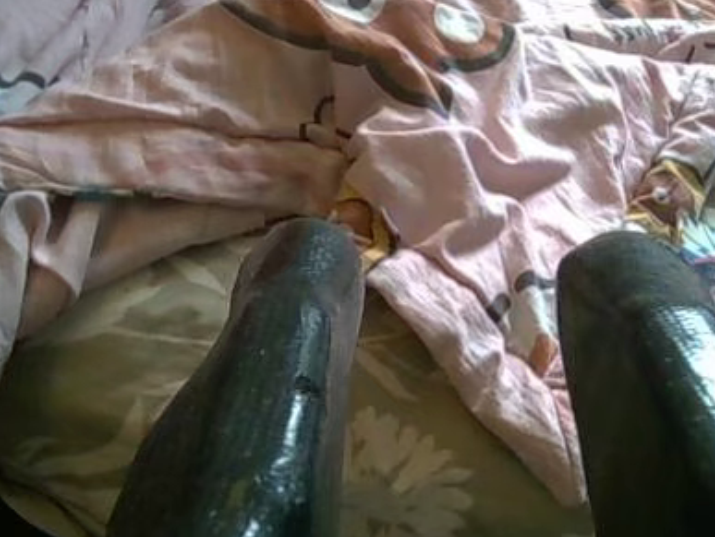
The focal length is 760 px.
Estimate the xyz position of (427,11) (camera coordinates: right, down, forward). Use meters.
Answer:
(0.055, -0.202, 0.575)

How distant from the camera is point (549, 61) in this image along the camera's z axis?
0.575m

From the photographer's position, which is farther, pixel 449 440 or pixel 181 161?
pixel 181 161

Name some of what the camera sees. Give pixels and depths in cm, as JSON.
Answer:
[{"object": "blanket", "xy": [418, 63], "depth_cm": 51.1}]

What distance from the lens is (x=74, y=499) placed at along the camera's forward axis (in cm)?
50.1

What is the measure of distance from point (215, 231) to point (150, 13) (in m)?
0.291

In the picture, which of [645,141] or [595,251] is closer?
[595,251]

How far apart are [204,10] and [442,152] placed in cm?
20.5

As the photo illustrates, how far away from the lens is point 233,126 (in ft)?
1.630

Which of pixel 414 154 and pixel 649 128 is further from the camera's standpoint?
pixel 649 128

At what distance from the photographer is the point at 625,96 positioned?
0.566 metres

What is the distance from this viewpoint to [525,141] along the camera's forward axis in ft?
1.713

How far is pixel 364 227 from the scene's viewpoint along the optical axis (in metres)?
0.471

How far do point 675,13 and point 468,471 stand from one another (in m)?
0.528

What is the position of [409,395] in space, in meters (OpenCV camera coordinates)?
(0.030, 0.074, 0.436)

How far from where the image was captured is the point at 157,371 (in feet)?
1.502

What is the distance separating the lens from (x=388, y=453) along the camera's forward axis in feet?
1.407

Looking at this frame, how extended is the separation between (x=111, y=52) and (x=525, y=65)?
33.4 cm
